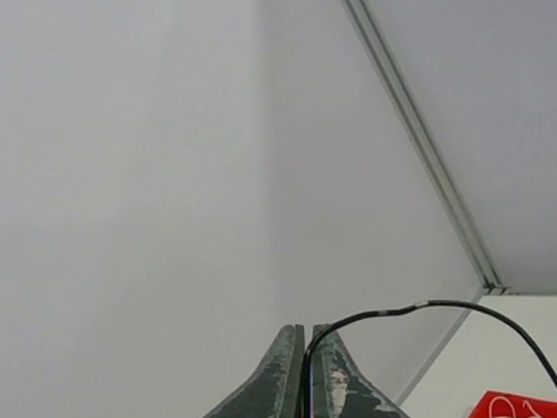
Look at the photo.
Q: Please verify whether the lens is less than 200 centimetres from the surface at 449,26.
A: Yes
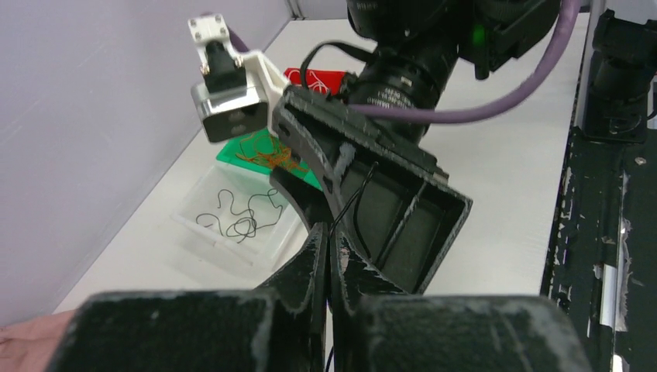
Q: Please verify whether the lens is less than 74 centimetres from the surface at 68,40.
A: Yes
